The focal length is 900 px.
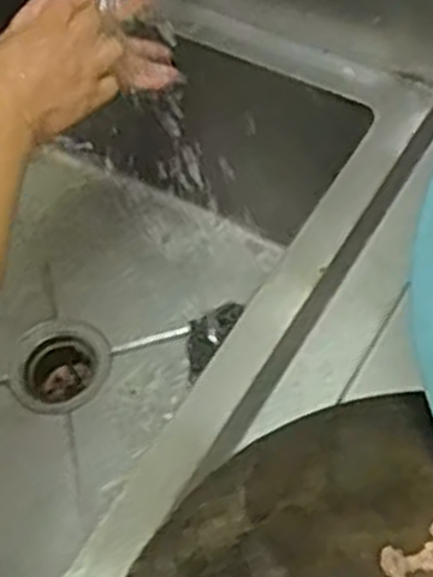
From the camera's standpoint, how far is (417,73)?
760mm

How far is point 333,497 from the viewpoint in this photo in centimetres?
52.7

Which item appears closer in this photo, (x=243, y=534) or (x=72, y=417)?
(x=243, y=534)

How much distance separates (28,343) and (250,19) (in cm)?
43.8

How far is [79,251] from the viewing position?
103.5cm

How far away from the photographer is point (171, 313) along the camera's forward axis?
1.017 meters

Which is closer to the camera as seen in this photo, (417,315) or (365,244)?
(417,315)

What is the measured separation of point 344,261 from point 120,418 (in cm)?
38.1

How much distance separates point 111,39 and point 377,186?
9.25 inches

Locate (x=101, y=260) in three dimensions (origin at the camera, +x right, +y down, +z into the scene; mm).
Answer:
(-131, -33, 1031)

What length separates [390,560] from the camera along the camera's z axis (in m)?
0.503

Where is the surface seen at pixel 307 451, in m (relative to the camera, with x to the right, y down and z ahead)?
(0.054, 0.097, 0.540)

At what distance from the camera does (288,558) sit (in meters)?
0.515

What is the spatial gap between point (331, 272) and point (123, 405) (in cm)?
37.3

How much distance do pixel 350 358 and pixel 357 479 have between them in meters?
0.110

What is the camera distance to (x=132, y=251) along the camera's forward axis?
3.373ft

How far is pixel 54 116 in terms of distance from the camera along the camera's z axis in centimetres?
66.1

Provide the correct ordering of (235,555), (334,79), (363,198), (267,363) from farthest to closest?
1. (334,79)
2. (363,198)
3. (267,363)
4. (235,555)

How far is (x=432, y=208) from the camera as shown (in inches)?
17.05

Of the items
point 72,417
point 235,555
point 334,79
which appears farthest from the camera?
point 72,417

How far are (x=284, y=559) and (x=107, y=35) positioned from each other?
15.68 inches

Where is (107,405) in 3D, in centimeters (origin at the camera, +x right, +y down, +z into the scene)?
(-11.4, 12.3, 95.7)

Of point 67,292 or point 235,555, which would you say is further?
point 67,292
